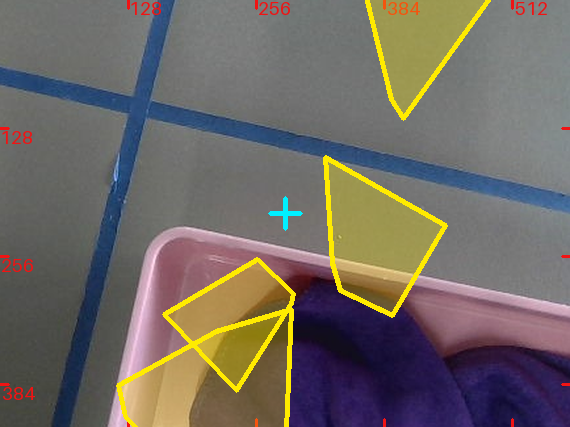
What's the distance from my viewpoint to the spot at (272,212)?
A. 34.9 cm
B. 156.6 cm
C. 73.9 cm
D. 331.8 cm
A. 34.9 cm
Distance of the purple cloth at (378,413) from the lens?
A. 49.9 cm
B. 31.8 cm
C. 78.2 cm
B. 31.8 cm
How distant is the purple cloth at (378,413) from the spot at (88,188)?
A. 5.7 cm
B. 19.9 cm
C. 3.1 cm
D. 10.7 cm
B. 19.9 cm
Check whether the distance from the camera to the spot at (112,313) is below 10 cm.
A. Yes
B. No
B. No
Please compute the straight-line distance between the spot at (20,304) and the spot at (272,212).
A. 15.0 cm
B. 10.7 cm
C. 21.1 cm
A. 15.0 cm
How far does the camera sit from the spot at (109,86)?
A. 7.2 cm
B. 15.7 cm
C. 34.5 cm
C. 34.5 cm
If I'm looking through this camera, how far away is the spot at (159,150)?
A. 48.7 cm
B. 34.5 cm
B. 34.5 cm
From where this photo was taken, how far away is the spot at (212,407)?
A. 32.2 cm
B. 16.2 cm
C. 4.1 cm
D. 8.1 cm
A. 32.2 cm
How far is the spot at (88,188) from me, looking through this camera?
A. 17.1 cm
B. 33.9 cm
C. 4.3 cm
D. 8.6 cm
B. 33.9 cm
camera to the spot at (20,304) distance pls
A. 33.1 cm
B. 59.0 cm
A. 33.1 cm
